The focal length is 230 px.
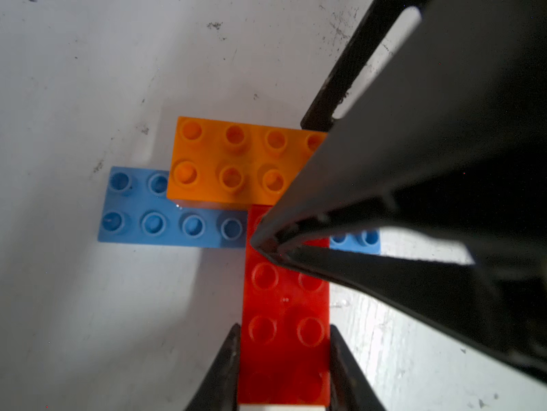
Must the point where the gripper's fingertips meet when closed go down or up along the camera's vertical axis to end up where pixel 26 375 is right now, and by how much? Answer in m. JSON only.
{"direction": "down", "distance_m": 0.021}

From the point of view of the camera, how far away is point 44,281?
0.371 ft

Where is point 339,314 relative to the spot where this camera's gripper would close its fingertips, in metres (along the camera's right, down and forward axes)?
(0.031, 0.006, 0.028)

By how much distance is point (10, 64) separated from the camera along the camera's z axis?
12.8 centimetres

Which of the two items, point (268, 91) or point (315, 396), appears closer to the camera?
point (315, 396)

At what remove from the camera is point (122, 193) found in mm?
108

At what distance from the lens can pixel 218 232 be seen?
0.354 ft

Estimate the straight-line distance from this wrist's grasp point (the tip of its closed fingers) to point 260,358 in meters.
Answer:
0.018

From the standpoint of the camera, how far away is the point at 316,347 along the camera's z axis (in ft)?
0.269

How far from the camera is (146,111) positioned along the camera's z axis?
0.131 m

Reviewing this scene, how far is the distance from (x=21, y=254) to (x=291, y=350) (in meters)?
0.132

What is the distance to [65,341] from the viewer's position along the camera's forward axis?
0.361ft

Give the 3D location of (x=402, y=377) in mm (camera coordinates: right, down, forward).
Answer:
(69, 86, 122)

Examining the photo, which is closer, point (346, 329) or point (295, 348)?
point (295, 348)

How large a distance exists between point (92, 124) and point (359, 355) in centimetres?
18.3

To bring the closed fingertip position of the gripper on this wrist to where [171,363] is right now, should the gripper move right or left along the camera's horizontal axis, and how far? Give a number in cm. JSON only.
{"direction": "left", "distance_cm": 5.2}

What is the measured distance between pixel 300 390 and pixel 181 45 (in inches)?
6.84

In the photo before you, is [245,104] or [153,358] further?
[245,104]

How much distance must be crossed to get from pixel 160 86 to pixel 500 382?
25.0 cm

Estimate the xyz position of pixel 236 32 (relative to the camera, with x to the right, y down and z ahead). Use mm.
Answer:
(-23, -103, 145)

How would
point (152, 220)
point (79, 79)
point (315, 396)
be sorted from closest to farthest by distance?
1. point (315, 396)
2. point (152, 220)
3. point (79, 79)

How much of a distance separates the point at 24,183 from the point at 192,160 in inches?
3.78

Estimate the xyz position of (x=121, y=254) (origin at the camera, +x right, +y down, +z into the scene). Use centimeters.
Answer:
(-7.4, 2.2, 11.7)

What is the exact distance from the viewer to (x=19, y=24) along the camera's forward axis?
0.132 m

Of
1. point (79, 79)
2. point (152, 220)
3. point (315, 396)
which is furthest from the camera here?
point (79, 79)

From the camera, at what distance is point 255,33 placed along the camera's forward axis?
147mm

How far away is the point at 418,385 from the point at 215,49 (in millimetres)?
214
